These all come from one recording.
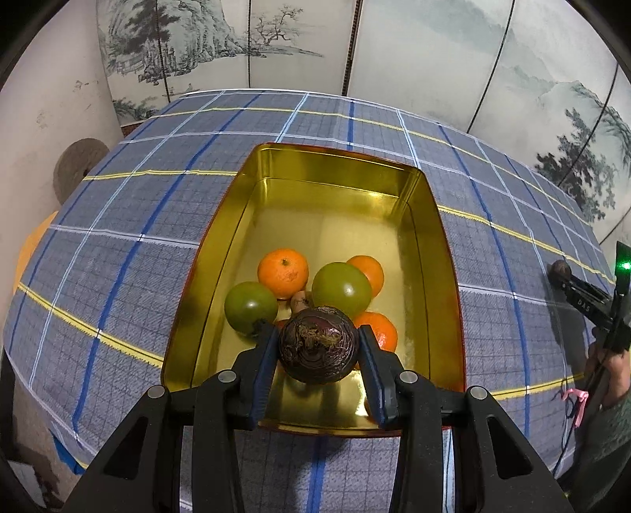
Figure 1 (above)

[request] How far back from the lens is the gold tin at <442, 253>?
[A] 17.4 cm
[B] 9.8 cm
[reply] A
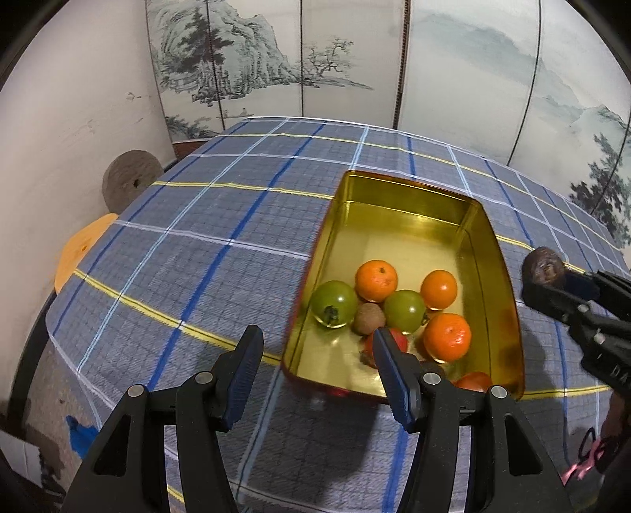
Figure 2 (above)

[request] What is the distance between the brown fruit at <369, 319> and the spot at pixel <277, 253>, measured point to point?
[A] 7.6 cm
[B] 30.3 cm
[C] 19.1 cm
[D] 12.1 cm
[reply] D
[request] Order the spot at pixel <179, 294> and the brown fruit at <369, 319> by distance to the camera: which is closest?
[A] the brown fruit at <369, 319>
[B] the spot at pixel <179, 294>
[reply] A
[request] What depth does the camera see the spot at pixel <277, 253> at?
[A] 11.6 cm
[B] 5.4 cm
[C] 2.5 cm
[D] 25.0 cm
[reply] D
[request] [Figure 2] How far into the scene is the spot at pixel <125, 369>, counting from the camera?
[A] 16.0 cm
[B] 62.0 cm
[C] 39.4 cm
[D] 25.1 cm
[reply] A
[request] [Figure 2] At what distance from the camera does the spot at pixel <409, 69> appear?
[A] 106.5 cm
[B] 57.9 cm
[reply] B
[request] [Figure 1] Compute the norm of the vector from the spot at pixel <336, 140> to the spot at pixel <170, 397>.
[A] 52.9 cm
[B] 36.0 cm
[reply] B
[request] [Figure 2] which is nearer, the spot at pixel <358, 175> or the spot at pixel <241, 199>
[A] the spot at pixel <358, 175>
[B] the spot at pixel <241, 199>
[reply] A
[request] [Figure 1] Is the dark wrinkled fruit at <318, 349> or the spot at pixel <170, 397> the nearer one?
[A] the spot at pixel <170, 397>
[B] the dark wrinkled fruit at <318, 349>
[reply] A
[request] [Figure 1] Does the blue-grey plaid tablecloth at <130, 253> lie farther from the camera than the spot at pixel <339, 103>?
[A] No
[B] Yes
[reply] A
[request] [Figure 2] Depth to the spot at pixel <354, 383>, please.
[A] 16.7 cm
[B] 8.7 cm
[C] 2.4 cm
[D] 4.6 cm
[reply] A
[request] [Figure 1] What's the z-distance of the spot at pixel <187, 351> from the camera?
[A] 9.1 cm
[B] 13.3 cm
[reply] B
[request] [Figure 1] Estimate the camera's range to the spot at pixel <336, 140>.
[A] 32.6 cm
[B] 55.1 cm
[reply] A
